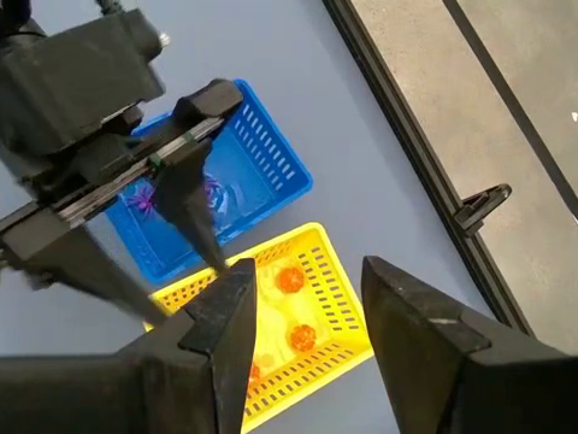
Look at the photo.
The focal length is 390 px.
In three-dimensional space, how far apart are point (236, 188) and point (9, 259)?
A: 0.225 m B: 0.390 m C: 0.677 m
A
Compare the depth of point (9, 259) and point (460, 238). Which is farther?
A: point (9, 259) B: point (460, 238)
B
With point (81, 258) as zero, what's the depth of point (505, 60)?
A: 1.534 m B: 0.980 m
A
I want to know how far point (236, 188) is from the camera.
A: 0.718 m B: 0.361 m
B
